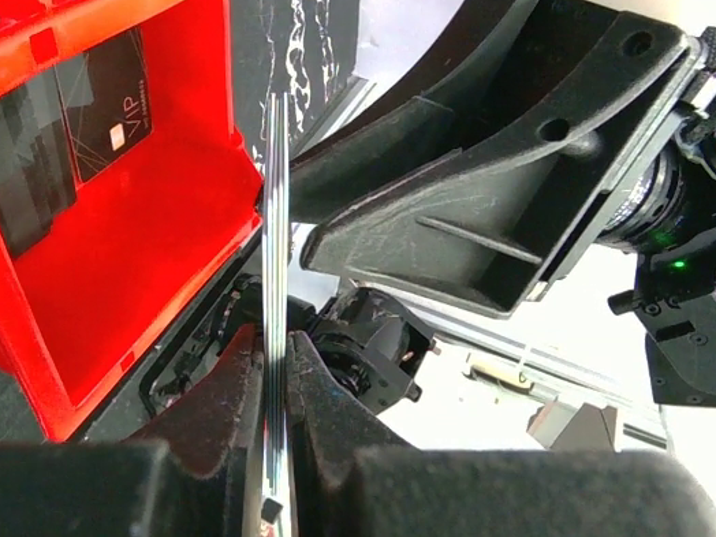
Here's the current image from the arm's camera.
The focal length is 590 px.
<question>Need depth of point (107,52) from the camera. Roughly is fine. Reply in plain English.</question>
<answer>The range from the camera to point (107,52) is 24cm.</answer>
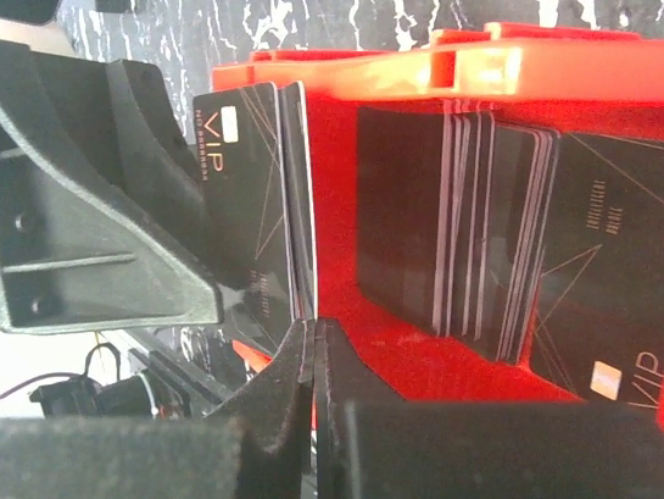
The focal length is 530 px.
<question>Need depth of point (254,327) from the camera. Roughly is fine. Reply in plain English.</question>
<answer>The range from the camera to point (254,327) is 17cm.</answer>
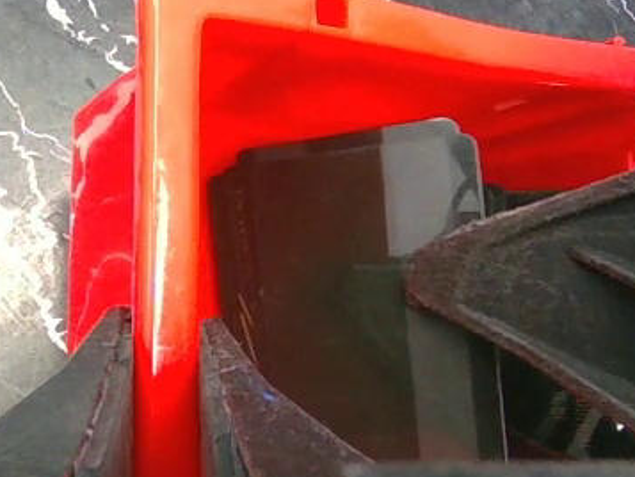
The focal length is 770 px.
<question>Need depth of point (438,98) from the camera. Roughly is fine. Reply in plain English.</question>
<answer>The range from the camera to point (438,98) is 17cm.</answer>
